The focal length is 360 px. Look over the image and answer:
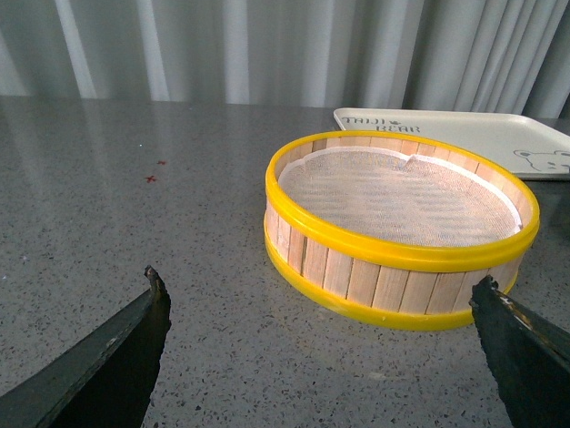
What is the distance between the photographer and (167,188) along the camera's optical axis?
1.323 ft

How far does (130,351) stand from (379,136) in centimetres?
36.2

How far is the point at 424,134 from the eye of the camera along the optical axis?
62.4 centimetres

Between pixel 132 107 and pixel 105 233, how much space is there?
0.432 metres

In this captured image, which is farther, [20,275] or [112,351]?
[20,275]

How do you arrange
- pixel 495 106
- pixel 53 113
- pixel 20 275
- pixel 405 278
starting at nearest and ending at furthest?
pixel 405 278 → pixel 20 275 → pixel 53 113 → pixel 495 106

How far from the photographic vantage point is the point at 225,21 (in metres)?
0.646

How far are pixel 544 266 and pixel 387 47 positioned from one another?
0.499m

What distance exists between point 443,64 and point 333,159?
44.4cm

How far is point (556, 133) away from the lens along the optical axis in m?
0.631

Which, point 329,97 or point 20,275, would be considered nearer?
point 20,275

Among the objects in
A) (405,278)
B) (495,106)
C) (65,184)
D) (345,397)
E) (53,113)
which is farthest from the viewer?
(495,106)

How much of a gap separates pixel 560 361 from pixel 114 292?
0.859ft

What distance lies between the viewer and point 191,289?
0.267 meters

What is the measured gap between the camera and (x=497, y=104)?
72.7cm

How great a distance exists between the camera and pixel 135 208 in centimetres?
36.4

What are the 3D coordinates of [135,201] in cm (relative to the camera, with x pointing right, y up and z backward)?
(-15.5, 1.3, -37.6)

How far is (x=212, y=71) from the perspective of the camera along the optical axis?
2.320ft

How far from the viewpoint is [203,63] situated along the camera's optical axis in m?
0.699

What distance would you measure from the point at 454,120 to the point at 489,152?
159 millimetres

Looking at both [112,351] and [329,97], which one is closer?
[112,351]

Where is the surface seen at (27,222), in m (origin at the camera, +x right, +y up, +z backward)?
(-0.240, -0.008, -0.336)

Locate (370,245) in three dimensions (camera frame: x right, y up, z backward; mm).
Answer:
(52, -19, -219)
